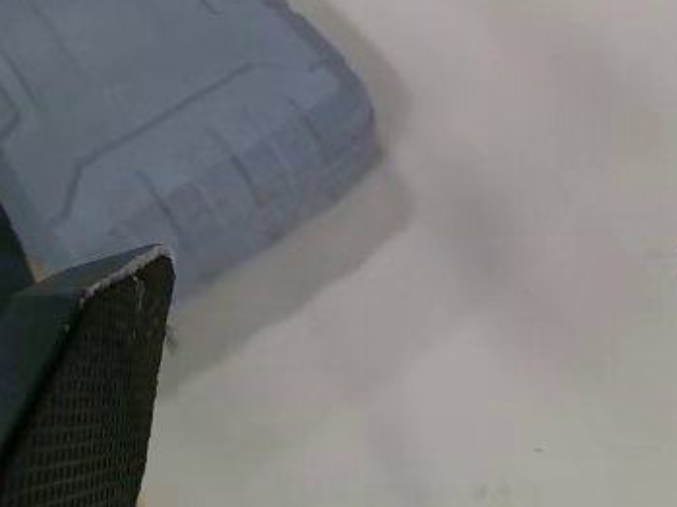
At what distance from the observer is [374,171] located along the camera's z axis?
0.886 feet

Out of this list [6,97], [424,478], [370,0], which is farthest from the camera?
[370,0]

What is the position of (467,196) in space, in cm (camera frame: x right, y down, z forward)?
(4.5, -2.0, 26.3)

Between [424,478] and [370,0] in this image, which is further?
[370,0]

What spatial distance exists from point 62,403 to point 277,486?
0.170 meters

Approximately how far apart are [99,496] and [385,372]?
0.170 meters

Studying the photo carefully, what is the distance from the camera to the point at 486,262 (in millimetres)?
253

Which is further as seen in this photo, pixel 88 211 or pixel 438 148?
pixel 438 148

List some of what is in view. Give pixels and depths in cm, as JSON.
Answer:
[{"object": "case", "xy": [124, 60], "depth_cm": 26.5}]

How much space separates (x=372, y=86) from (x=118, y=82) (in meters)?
0.093

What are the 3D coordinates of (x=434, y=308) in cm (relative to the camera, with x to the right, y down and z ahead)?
(3.1, 1.8, 24.8)

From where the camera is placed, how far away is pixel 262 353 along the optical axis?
24.8cm

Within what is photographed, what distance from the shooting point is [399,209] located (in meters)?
0.263

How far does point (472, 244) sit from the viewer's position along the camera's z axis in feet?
0.841

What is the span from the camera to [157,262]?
0.098 metres

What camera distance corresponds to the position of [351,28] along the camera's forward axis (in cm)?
30.3

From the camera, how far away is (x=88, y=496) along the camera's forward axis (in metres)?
0.072

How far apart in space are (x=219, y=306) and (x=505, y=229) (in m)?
0.100
